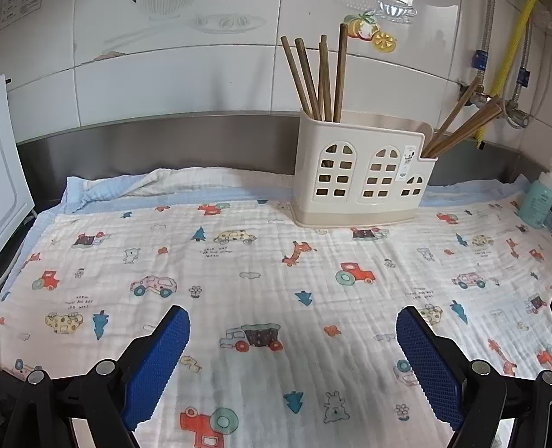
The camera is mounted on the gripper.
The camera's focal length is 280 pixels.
1. Work out how far the point at column 297, row 346 is from the camera's viewpoint.
22.4 cm
2. Work out how far the point at column 486, row 225 is from the camera's viewpoint.
39.6 cm
3. Work out how far the point at column 487, row 307 is from the camera's viewpoint.
25.4 cm
